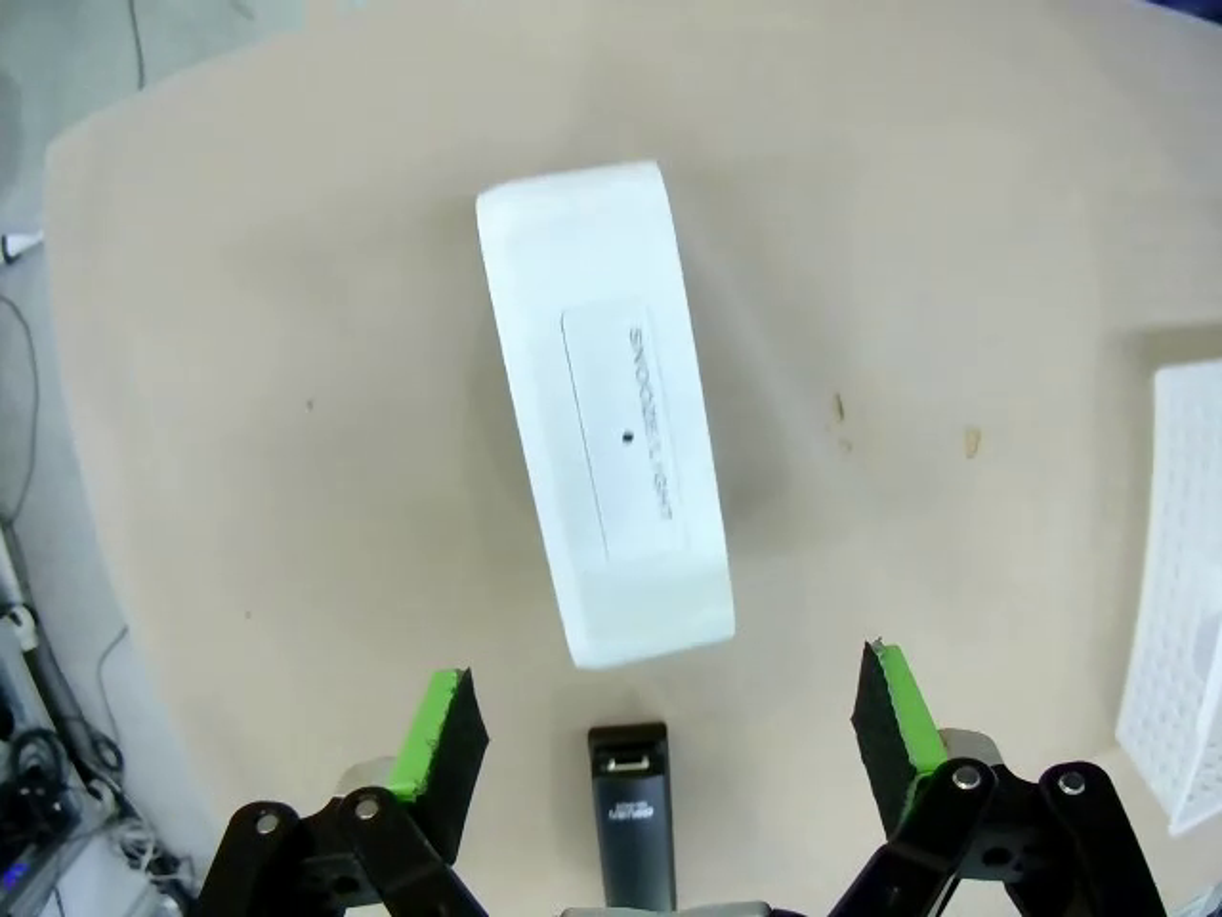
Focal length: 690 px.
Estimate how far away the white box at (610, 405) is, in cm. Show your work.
True span ≈ 12.9 cm
Endpoints: (564, 172), (660, 654)
Span in pixels = √((660 - 564)² + (654 - 172)²) = 491 px
Distance from the camera = focal length × true span / span in pixels = 690 × 12.9 / 491 = 18.1 cm
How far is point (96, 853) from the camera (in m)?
1.205
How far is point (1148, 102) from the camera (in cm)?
20.4
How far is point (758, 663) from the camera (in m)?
0.267
